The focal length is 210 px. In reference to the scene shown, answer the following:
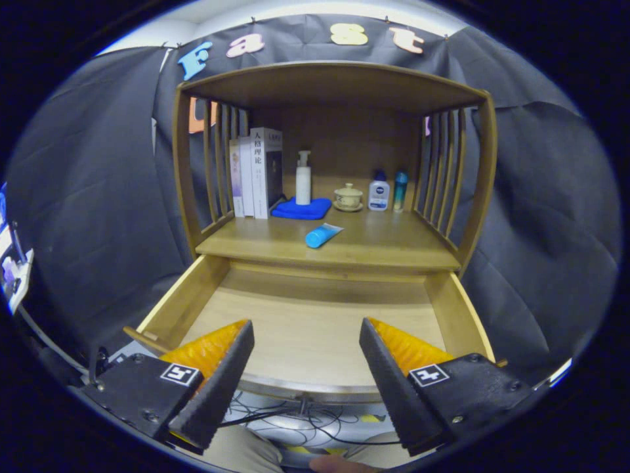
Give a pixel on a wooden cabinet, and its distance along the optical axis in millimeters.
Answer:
(332,85), 330 millimeters

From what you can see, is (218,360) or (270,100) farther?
(270,100)

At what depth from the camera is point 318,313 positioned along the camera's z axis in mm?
373

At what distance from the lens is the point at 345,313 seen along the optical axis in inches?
14.66

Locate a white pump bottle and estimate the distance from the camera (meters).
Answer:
(303, 179), 0.577 meters

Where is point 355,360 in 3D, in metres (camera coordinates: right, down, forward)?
(0.064, 0.222, 0.270)

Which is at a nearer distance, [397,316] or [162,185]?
[397,316]

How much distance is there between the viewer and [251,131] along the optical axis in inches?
16.65

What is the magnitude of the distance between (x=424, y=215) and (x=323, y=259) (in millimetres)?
360

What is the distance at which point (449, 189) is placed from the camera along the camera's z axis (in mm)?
392

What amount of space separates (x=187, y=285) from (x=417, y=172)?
674mm

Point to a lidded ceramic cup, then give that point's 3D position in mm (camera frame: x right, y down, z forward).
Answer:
(348, 196), at (91, -123, 559)

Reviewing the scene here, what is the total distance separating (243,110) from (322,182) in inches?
14.08

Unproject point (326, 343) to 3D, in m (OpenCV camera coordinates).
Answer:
(0.020, 0.202, 0.306)

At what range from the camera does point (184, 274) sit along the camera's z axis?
31.6cm

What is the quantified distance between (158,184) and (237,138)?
0.804 meters

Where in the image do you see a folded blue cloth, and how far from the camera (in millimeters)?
[301, 209], 541 millimeters

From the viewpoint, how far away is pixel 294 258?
1.133ft

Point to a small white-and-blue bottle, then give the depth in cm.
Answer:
(378,194), 58.0 cm

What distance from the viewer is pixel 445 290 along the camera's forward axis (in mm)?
333

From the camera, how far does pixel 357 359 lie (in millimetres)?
274

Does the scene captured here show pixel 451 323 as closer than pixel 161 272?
Yes

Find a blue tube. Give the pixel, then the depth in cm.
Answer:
(322,234), 38.7 cm
